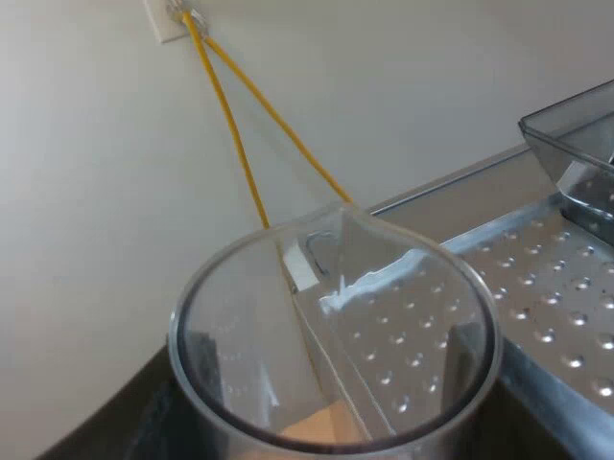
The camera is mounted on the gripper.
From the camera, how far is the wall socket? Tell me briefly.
35.8 inches.
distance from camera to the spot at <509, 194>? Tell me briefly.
Approximately 14.5 inches.
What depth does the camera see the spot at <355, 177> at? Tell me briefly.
That's 43.8 inches.
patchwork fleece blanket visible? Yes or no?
No.
